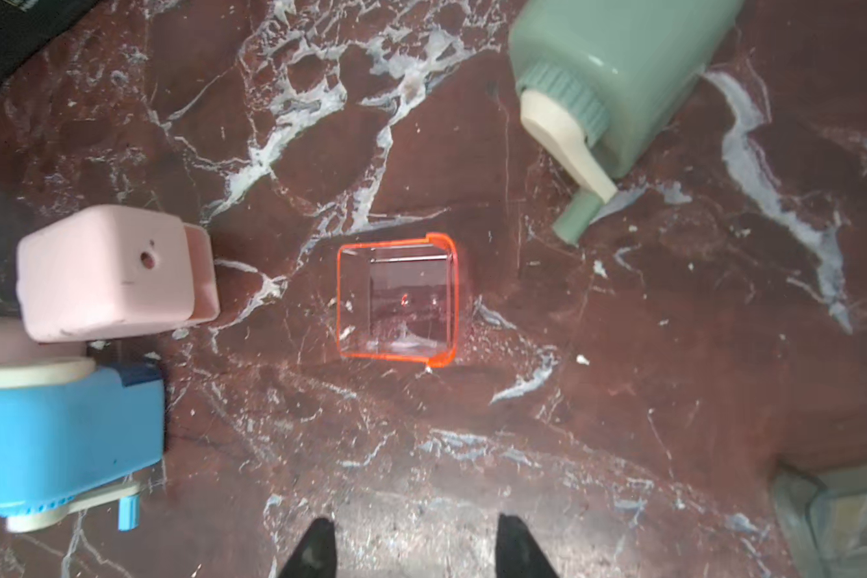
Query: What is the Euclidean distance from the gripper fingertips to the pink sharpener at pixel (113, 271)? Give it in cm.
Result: Approximately 18 cm
